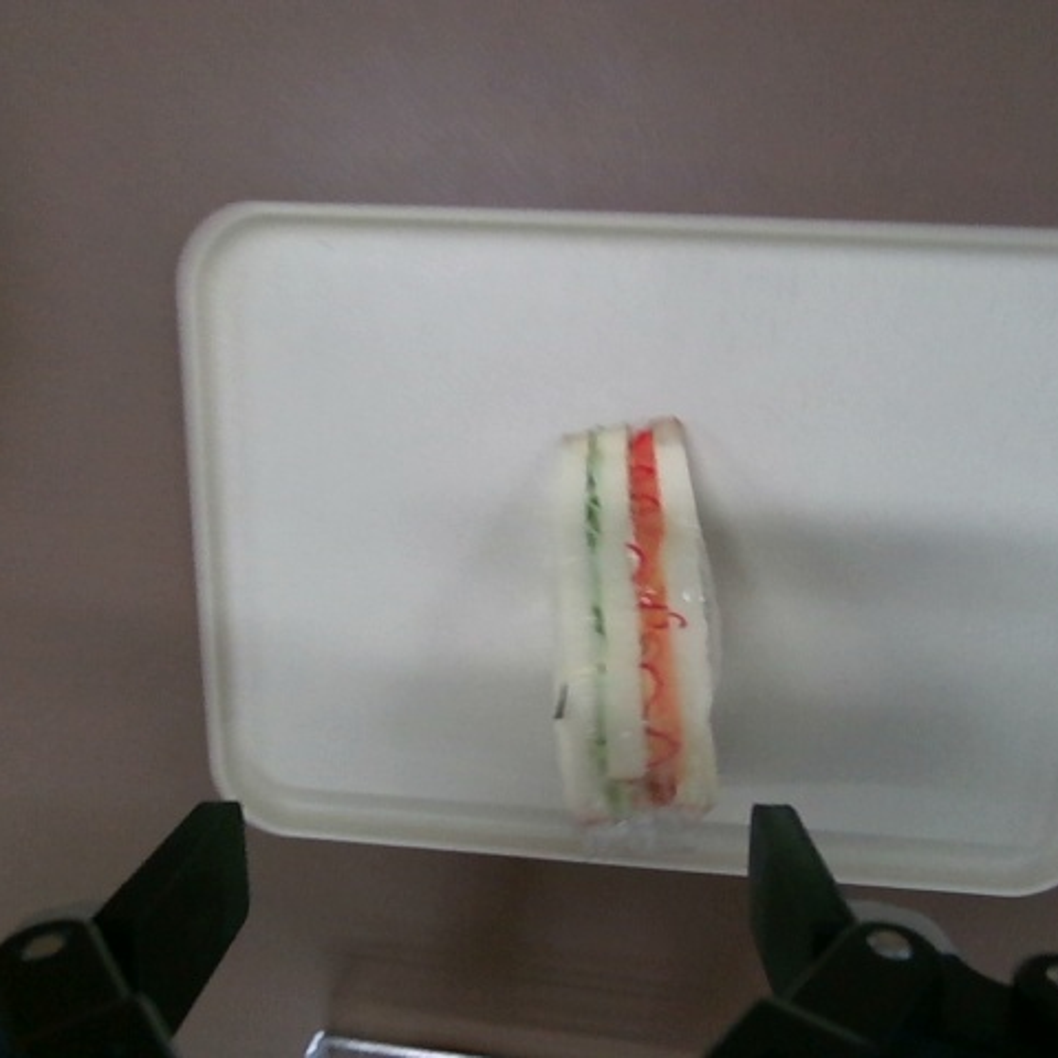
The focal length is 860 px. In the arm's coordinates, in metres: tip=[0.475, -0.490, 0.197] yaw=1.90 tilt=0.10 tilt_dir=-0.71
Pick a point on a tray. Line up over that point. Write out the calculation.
Tray: pixel (937, 417)
Where the gripper would land: (560, 622)
Gap right in the image: about 0.139 m
Gap up in the image: about 0.060 m
Image right, in the arm's axes = (cos(yaw), sin(yaw)) = (cos(1.90), sin(1.90)) = (-0.323, 0.946)
Image up, in the arm's axes = (-sin(yaw), cos(yaw)) = (-0.946, -0.323)
Move = gap right * image right + gap up * image up = 0.139 * (-0.323, 0.946) + 0.060 * (-0.946, -0.323) = (-0.102, 0.112) m
New position = tip + move = (0.475, -0.490) + (-0.102, 0.112) = (0.373, -0.378) m
Distance to move = sqrt((-0.102)^2 + 0.112^2) = 0.151 m
Lined up already (within 0.02 m)? 0.151 >= 0.02, so no
